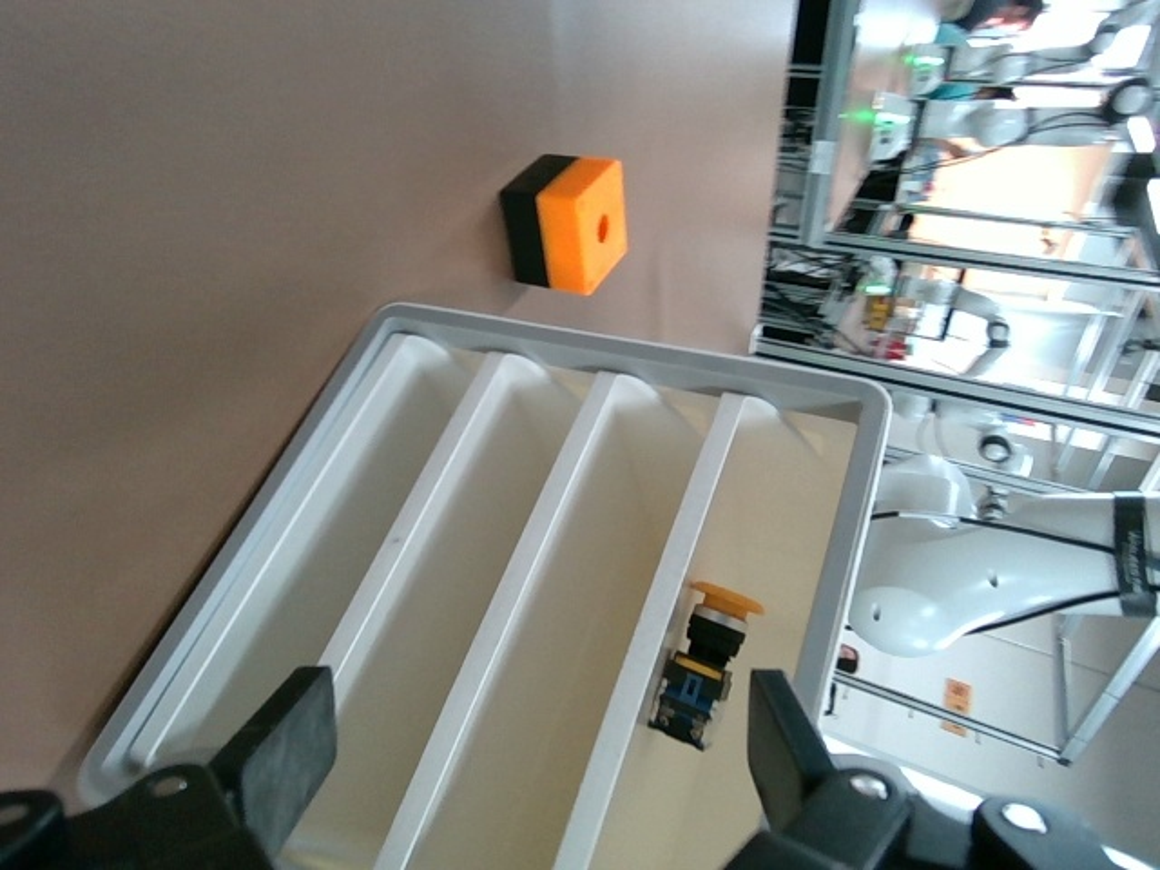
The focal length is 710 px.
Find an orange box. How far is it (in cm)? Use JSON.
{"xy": [566, 222], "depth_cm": 49.3}
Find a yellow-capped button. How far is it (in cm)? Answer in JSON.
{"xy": [704, 657], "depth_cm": 34.9}
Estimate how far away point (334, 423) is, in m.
0.389
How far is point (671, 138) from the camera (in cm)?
76.6
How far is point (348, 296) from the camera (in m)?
0.396
